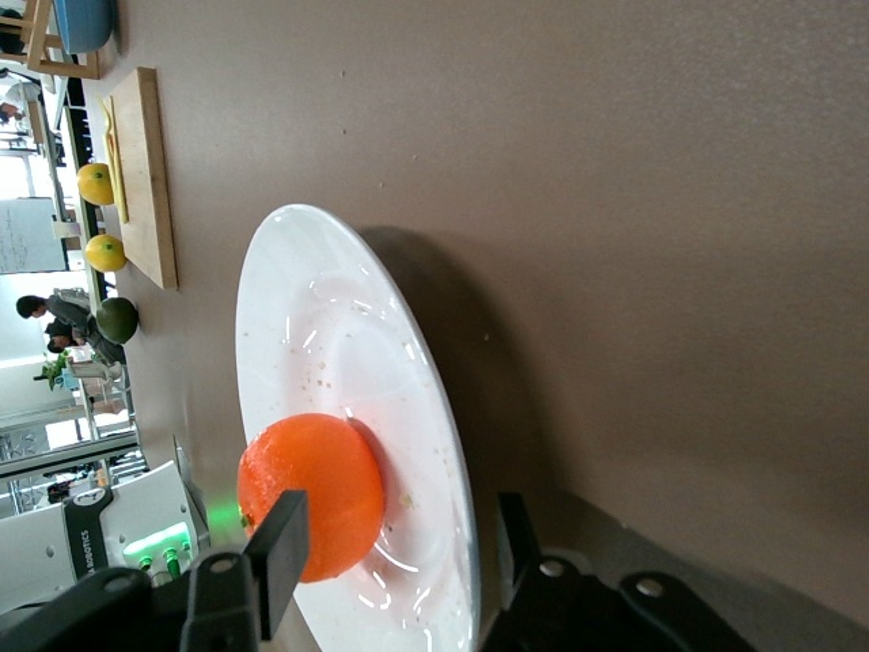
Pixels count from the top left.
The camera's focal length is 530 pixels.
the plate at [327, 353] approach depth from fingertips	117 mm
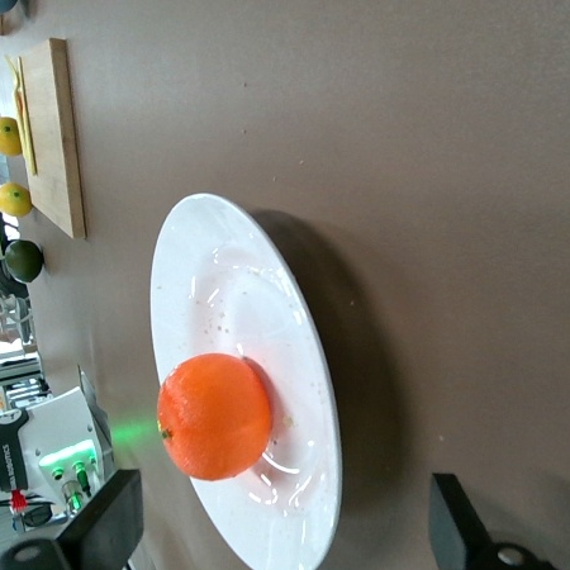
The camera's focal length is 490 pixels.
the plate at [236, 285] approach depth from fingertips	152 mm
